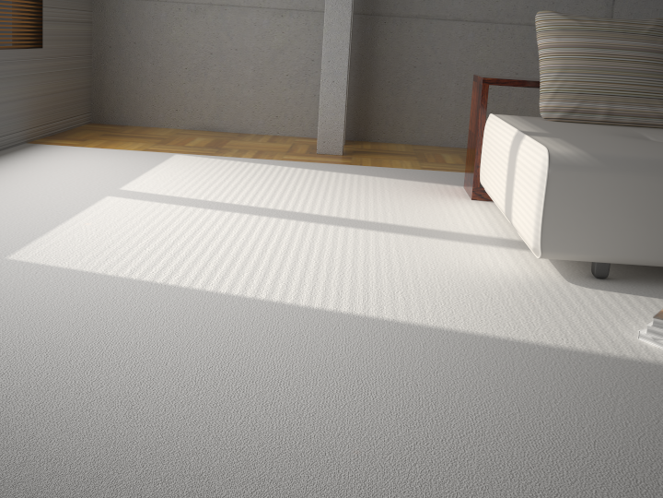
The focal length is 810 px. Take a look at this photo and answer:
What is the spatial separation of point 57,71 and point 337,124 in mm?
2215

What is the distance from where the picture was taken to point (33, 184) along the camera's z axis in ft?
14.5

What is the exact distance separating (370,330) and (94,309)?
0.87 m

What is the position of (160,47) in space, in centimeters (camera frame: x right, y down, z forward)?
(-148, -174, 695)

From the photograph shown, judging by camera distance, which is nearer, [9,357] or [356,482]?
[356,482]

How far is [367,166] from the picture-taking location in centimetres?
573

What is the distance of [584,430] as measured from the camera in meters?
2.00

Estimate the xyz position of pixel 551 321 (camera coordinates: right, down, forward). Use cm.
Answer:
(74, 24, 276)

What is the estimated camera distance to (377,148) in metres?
6.66

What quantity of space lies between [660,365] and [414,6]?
4.97 m

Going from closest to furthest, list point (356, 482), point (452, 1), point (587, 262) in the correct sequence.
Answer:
point (356, 482) → point (587, 262) → point (452, 1)

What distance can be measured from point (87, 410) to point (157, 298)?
821mm

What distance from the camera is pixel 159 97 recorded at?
23.2ft

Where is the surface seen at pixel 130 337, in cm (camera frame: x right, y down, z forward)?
(-58, 25, 241)

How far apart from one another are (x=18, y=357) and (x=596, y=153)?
7.12ft

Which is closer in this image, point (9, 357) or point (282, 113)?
point (9, 357)

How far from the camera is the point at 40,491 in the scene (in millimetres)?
1633

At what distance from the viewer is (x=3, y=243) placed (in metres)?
3.29

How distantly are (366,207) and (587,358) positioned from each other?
82.2 inches

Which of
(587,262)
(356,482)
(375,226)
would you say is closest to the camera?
(356,482)

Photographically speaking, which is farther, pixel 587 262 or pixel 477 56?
pixel 477 56

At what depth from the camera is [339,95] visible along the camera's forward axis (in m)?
6.05

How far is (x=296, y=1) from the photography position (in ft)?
22.3
